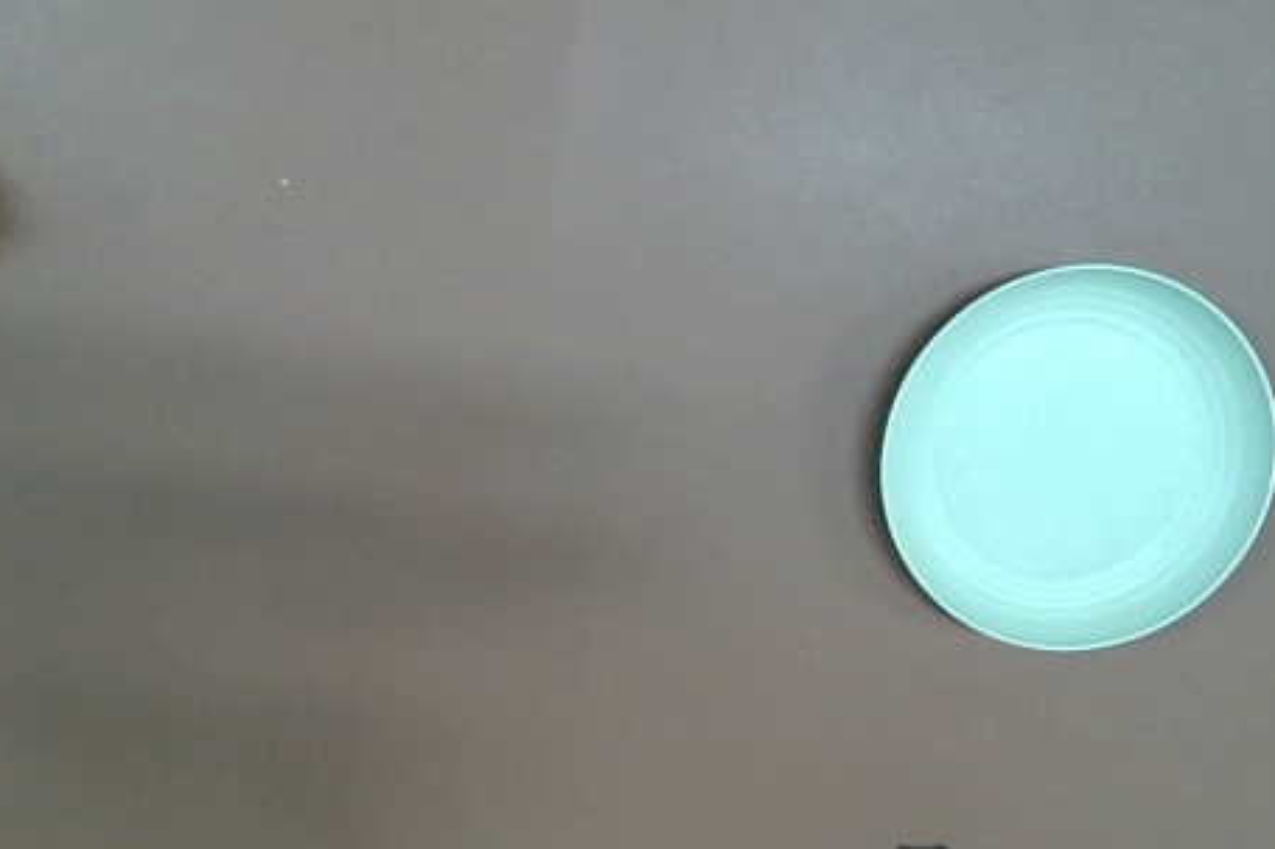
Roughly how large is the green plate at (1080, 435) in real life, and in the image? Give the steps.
Actual size: about 22.6 cm
Edges: (937, 601), (1222, 315)
Apparent size = sqrt((1222 - 937)^2 + (601 - 315)^2) = 404 px
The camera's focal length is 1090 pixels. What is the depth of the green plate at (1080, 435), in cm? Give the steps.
Distance from the camera = focal length * actual size / apparent size = 1090 * 22.6 / 404 = 61.0 cm
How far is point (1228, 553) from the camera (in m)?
0.623
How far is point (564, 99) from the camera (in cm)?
60.5
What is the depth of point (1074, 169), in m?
0.600
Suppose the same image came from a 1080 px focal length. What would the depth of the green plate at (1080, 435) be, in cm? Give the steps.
Distance from the camera = focal length * actual size / apparent size = 1080 * 22.6 / 404 = 60.4 cm
